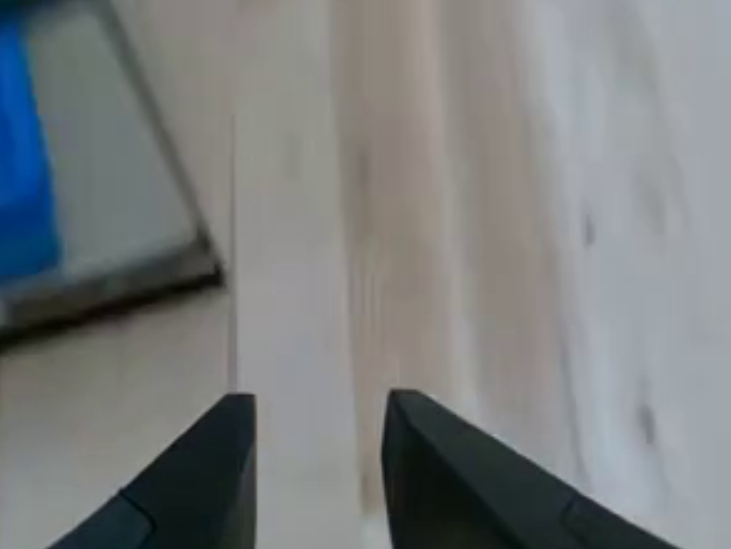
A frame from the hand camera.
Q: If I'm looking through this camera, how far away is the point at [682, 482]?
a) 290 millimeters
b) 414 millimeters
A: a
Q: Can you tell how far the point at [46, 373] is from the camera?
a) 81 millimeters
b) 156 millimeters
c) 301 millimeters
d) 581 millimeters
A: c
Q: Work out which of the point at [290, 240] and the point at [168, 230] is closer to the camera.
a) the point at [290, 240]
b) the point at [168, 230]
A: b
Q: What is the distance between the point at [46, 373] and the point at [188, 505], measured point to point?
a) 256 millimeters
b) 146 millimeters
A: a
